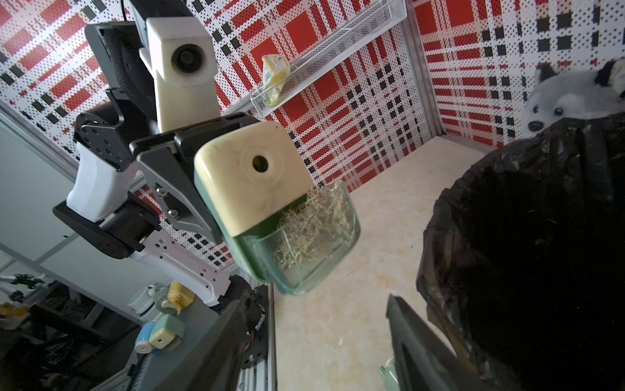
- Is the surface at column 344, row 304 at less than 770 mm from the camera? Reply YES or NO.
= YES
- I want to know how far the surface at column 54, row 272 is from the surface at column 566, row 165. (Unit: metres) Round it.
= 1.27
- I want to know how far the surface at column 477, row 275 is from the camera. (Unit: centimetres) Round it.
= 19
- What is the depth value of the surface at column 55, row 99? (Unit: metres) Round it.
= 0.56
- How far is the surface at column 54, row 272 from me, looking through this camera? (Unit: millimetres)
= 749
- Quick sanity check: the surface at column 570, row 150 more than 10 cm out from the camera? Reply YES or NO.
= YES
